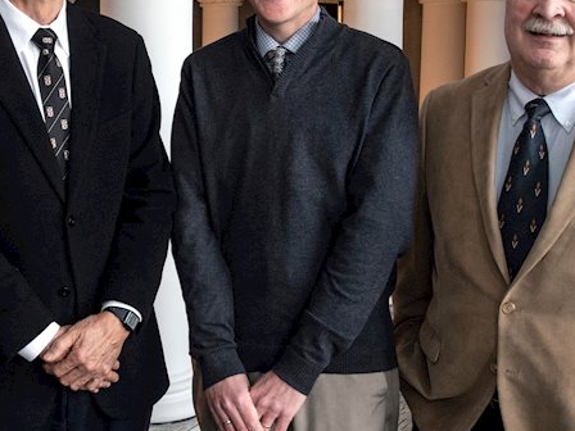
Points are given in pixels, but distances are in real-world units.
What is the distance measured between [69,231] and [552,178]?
941 mm

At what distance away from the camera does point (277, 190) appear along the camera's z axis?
2.07 meters

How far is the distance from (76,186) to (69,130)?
0.12 metres

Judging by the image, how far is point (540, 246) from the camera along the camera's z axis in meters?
1.89

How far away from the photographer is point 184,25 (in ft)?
12.0

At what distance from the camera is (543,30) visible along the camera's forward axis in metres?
1.89

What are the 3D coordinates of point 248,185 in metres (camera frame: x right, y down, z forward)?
(-0.08, -0.06, 2.09)

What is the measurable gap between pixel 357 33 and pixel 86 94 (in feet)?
1.87

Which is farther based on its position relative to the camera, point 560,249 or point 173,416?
point 173,416

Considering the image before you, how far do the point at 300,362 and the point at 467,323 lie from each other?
33 centimetres

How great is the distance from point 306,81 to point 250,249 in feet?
1.18

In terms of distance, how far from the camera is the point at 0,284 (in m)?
1.96

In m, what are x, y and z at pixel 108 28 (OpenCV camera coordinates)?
(-0.39, -0.41, 2.20)

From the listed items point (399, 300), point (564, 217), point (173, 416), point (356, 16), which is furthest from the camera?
point (356, 16)

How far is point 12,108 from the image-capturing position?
2007 mm

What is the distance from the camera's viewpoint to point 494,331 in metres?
1.97

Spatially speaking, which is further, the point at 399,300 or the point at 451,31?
the point at 451,31

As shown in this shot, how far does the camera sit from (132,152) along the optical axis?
2.21 metres

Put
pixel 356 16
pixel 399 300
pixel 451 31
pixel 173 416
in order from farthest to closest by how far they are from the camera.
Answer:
1. pixel 451 31
2. pixel 356 16
3. pixel 173 416
4. pixel 399 300

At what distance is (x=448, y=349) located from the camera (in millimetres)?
2041

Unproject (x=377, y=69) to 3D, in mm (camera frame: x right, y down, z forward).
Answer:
(176, -289, 2075)

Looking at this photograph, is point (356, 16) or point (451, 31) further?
point (451, 31)

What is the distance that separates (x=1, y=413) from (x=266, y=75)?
88 cm
